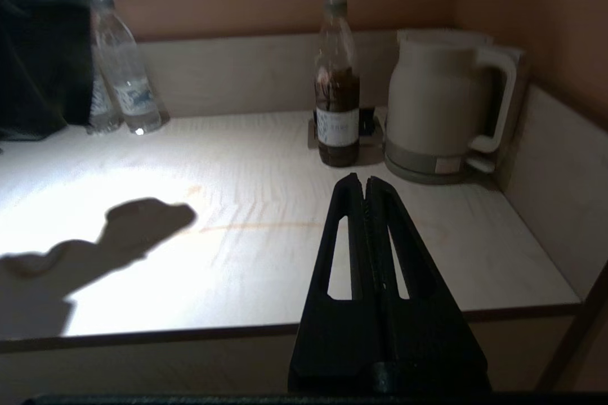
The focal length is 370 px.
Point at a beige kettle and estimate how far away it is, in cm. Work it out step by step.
Location: (440, 85)
Edge pixels: (388, 102), (513, 113)
Span in the image = √((513 - 388)² + (113 - 102)²) = 125 px
Real span ≈ 16.7 cm
Depth = focal length × real span / span in the image = 370 × 16.7 / 125 = 49.4 cm
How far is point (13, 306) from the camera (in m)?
0.380
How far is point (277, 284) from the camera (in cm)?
39.6
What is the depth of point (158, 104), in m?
0.751
